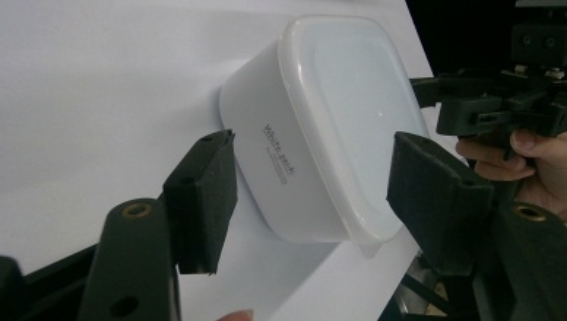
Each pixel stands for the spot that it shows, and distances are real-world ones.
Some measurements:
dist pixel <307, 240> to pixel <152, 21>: 13.7cm
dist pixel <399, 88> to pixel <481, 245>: 14.3cm
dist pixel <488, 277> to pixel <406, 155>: 4.0cm
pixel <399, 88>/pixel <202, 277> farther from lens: Pixel <399, 88>
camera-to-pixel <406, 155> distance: 9.6cm
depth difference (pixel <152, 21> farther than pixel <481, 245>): 8.7cm
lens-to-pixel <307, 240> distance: 16.6cm
